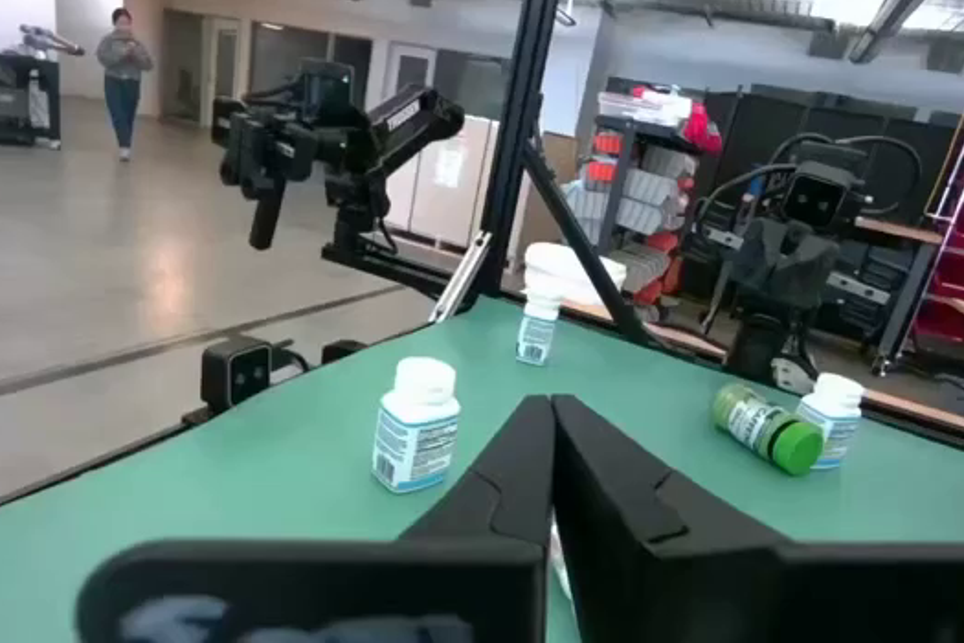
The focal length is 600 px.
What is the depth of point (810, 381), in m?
0.707
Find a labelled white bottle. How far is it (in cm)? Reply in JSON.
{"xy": [542, 311], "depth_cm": 65.3}
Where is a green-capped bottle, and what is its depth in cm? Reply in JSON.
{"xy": [786, 439], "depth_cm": 51.7}
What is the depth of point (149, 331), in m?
2.498
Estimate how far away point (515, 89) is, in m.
0.748
